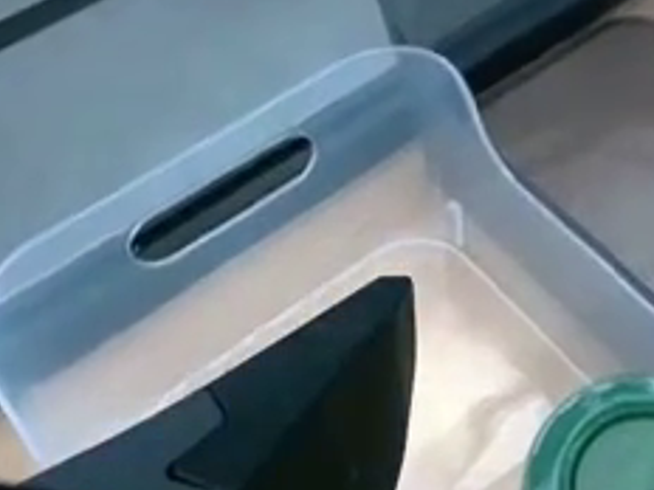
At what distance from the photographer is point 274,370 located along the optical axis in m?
0.084

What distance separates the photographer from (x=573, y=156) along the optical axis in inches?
12.98

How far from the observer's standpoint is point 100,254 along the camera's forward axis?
0.872ft

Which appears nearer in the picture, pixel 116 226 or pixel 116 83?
pixel 116 226

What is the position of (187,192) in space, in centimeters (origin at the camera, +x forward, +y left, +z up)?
(26.4, 3.7, 1.5)

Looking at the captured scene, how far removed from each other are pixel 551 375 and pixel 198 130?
1240 mm

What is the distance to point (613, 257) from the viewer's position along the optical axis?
0.302 meters

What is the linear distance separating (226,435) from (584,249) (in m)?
0.191

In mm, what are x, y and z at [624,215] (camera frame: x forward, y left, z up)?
(313, -105, 10)

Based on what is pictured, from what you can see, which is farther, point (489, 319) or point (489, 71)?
point (489, 71)

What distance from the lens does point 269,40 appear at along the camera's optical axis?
5.120 ft

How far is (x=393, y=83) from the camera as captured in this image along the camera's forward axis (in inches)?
10.63

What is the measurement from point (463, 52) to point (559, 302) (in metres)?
0.102

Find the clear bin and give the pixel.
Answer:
[201,226]

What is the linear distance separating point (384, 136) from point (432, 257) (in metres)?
0.051

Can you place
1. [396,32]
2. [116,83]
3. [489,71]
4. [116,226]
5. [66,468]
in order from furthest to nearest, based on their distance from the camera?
[116,83], [489,71], [396,32], [116,226], [66,468]

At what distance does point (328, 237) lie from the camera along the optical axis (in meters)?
0.323

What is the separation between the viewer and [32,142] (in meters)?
1.520
